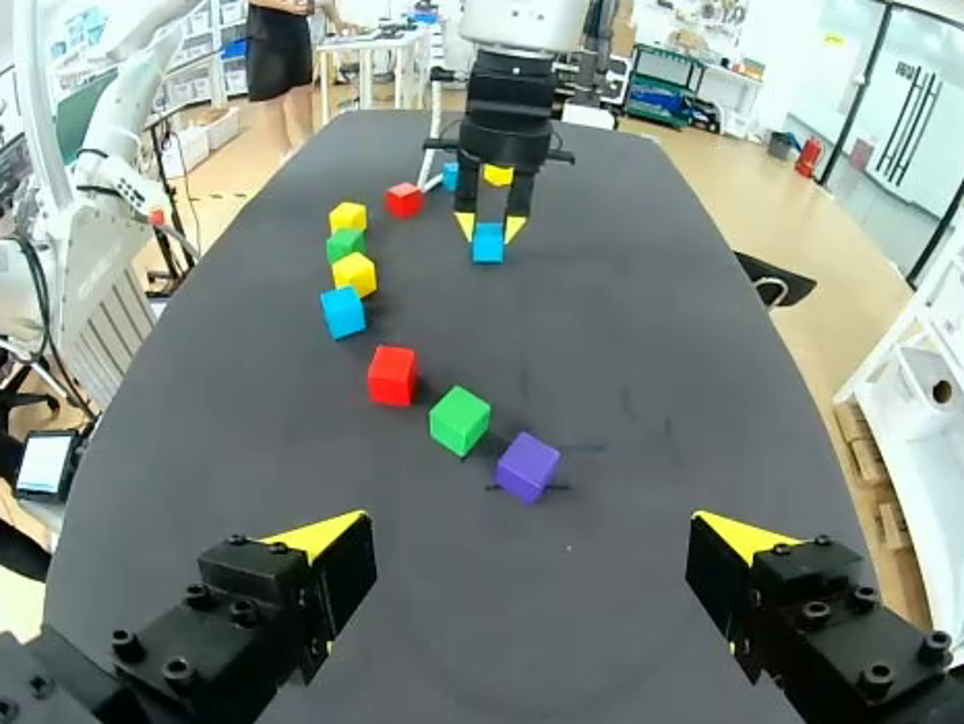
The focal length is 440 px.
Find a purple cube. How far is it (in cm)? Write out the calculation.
Location: (526, 466)
Endpoints: (505, 453), (550, 481)
Apparent size = √((550 − 505)² + (481 − 453)²) = 53 px
Physical size ≈ 3.3 cm
Distance from the camera = focal length × physical size / apparent size = 440 × 3.3 / 53 = 27.4 cm
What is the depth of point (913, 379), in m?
1.09
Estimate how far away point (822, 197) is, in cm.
317.7
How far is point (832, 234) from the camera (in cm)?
263.2
